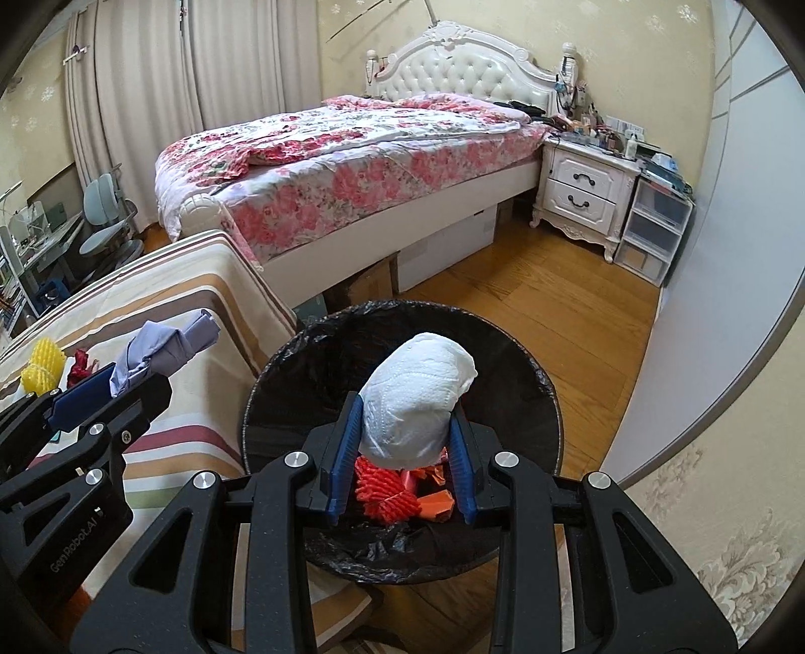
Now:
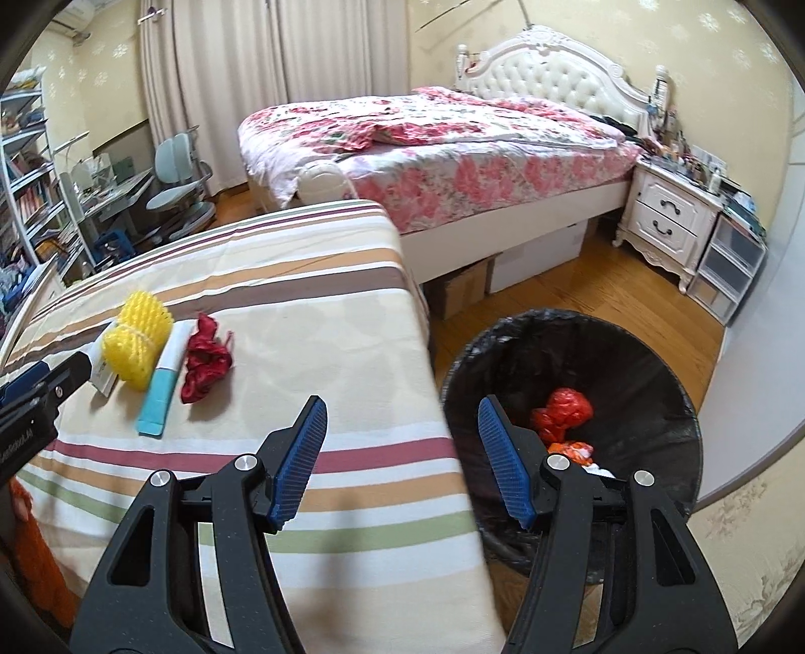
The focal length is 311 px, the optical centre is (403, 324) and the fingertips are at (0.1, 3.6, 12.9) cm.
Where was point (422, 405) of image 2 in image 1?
[189, 401]
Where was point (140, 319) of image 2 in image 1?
[43, 358]
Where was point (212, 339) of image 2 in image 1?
[82, 367]
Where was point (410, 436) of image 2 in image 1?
[176, 424]
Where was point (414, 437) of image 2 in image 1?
[177, 425]
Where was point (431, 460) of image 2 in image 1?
[184, 442]
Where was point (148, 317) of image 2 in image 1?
[48, 356]
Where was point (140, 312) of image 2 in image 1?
[42, 353]
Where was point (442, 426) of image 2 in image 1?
[201, 416]
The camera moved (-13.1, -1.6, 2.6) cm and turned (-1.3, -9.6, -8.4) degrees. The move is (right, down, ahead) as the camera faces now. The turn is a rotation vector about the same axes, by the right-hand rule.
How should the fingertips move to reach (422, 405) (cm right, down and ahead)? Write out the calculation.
Match in image 1: (189, 401)
Lens distortion: too large to triangulate
Estimated depth ~ 16.6 cm
Right of the camera = (x - centre x) * depth / focal length = (422 - 403) * 16.6 / 311 = 1.0 cm
Down from the camera = (y - centre y) * depth / focal length = (405 - 324) * 16.6 / 311 = 4.3 cm
From the fingertips = (right, down, depth) - fingertips = (1.0, 4.3, 16.6) - (0.1, 3.6, 12.9) = (0.9, 0.7, 3.7) cm
Between the fingers? no
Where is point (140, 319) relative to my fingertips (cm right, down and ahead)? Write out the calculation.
Match in image 1: (43, 358)
Lens distortion: too large to triangulate
Estimated depth ~ 16.4 cm
Right of the camera ~ -19.0 cm
Down from the camera ~ -0.4 cm
From the fingertips = (right, down, depth) - fingertips = (-19.0, -0.4, 16.4) - (0.1, 3.6, 12.9) = (-19.1, -4.0, 3.5) cm
Between the fingers? no
